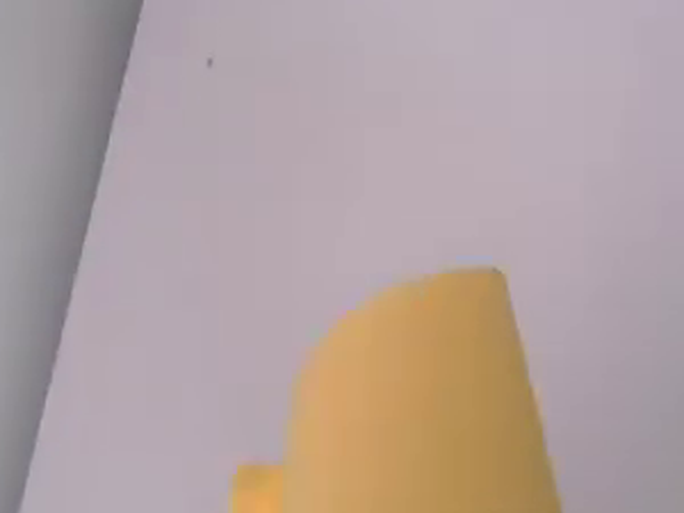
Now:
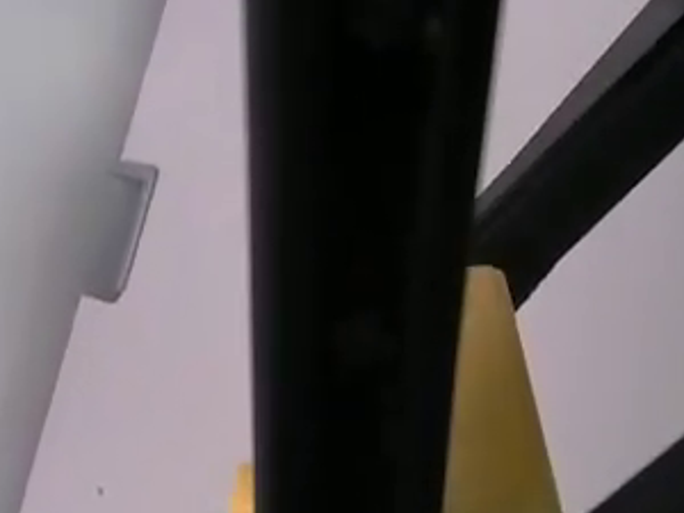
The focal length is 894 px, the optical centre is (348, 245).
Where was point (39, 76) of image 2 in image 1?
out of view
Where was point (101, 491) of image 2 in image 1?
[211, 62]
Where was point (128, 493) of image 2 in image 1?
[242, 62]
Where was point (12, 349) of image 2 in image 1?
out of view
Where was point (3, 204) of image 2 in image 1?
out of view
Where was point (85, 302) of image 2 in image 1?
out of view
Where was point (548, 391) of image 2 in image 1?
out of view
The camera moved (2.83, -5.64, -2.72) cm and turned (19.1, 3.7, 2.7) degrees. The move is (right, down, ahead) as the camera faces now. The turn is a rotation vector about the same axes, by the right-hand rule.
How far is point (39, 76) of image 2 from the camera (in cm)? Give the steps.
Same point in image 1: out of view, so can't triangulate
Depth by eye ~ 41.4 cm
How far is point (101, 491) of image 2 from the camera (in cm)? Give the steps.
Same point in image 1: (211, 62)
Lens distortion: small
Corrected for the turn = (211, 62) rotated by (-19.1, -3.7, -2.7) degrees = (151, 371)
Shift in y = 371 - 491 = -120 px
Pixels from centre = 371 - 245 = 126 px
Depth = (focal length * move down - pixels from centre * move ahead) / shift = (894 * (-5.64) - 126 * (-2.72)) / (-120) = (-5042.16 - (-342.72)) / (-120) = -4699.44 / (-120) = 39.2 cm
